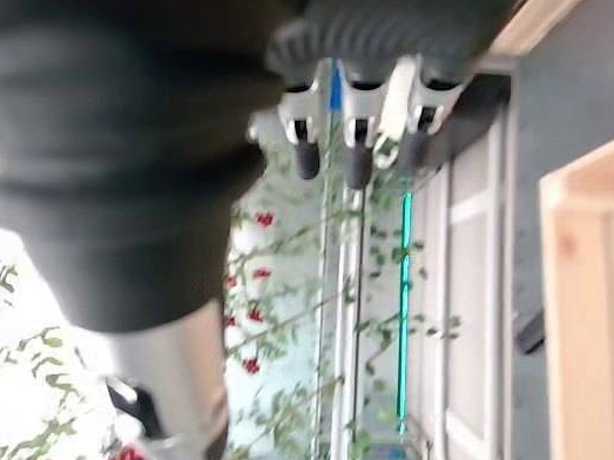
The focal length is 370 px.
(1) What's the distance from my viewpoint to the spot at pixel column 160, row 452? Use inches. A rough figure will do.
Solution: The depth is 3 in.
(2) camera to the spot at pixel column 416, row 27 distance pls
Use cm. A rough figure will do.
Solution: Around 7 cm.
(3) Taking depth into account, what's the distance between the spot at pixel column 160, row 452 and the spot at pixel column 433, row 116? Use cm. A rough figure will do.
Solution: Close to 13 cm.
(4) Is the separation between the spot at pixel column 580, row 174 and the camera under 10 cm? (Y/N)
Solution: N
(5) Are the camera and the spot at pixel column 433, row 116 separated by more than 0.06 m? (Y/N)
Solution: Y
